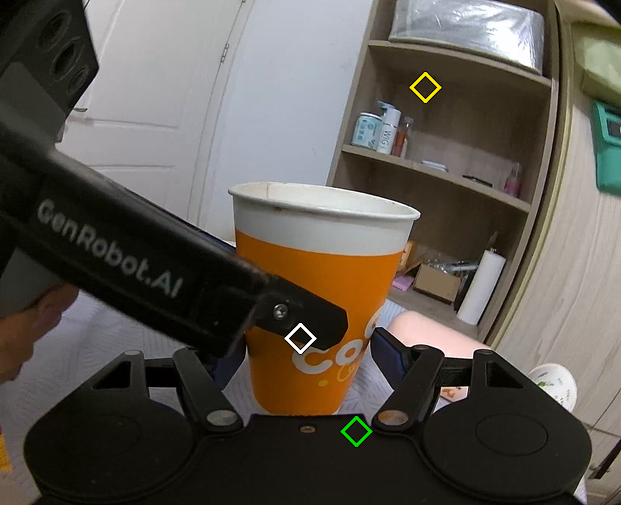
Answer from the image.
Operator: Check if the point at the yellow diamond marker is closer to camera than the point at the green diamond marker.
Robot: no
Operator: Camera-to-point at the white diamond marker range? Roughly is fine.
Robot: roughly 4 inches
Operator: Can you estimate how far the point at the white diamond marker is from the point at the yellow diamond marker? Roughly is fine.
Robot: roughly 38 inches
